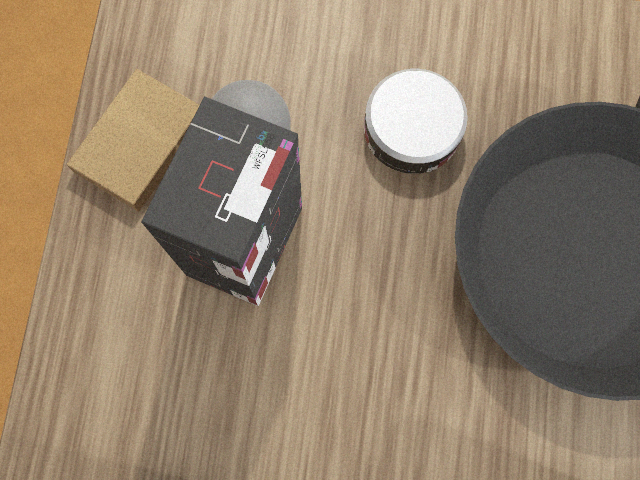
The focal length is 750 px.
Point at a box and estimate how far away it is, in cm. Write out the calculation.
Position in the image: (134, 140)
Endpoints: (103, 189), (166, 86)
Apparent size = sqrt((166 - 103)^2 + (189 - 86)^2) = 121 px
Physical size ≈ 10.4 cm
Depth = focal length * physical size / apparent size = 750 * 10.4 / 121 = 64.5 cm
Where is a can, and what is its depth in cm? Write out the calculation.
Position in the image: (414, 121)
Endpoints: (415, 69), (415, 173)
Apparent size = 173 - 69 = 104 px
Physical size ≈ 8.7 cm
Depth = focal length * physical size / apparent size = 750 * 8.7 / 104 = 62.7 cm
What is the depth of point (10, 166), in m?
1.60
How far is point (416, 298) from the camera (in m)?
0.62
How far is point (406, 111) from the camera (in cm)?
62.2
